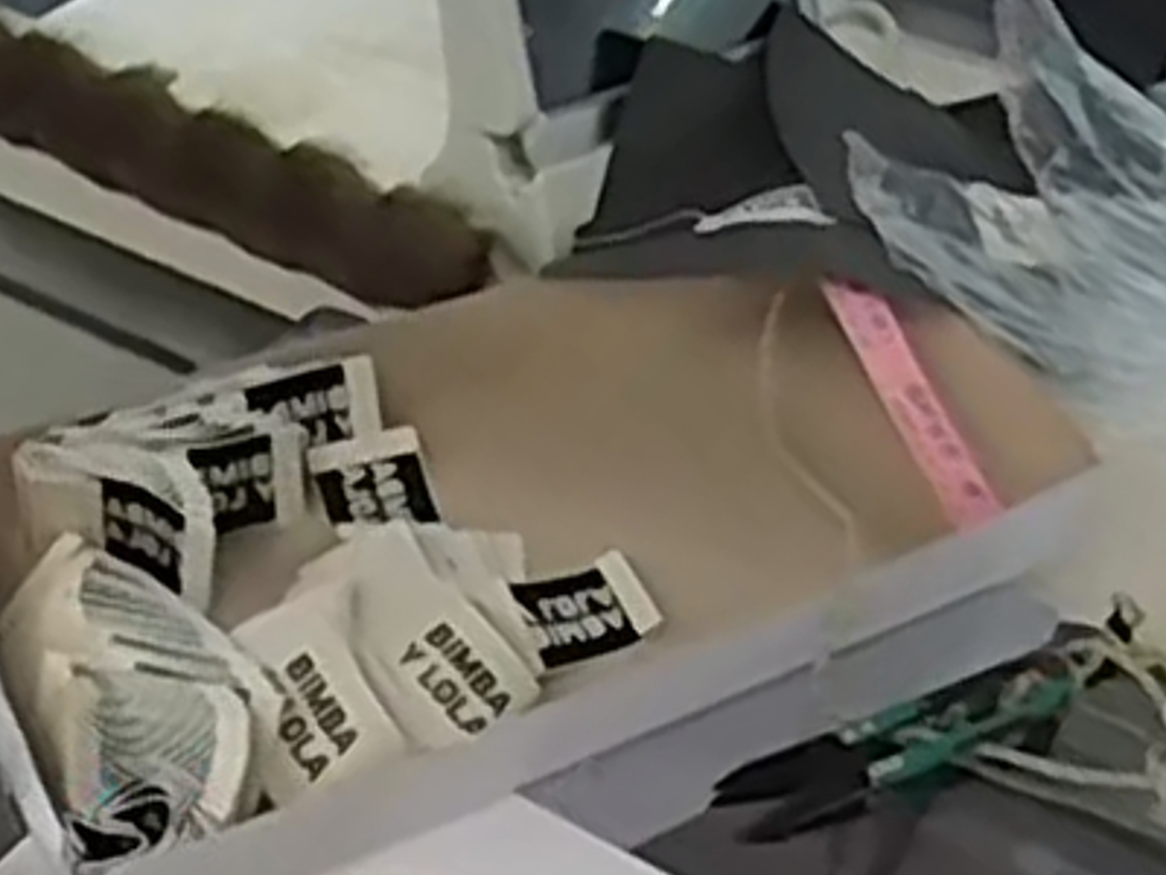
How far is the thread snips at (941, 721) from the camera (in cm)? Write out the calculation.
Edges: (743, 831), (1120, 666)
Actual size ≈ 11.5 cm
Apparent size = √((1120 − 743)² + (831 − 666)²) = 412 px
Focal length ≈ 1800 px
Depth = focal length × actual size / apparent size = 1800 × 11.5 / 412 = 50.2 cm
